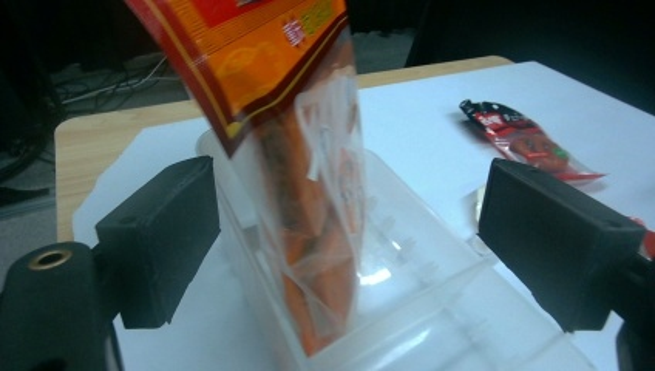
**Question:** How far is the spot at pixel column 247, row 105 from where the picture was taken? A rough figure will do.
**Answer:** 4in

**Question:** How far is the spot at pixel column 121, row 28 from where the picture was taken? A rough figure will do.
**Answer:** 67in

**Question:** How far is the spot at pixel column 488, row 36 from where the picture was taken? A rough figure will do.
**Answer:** 53in

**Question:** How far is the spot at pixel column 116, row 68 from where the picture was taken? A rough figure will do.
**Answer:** 71in

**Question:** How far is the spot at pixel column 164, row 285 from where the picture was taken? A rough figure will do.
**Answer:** 3in

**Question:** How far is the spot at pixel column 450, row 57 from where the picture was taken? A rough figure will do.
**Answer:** 60in

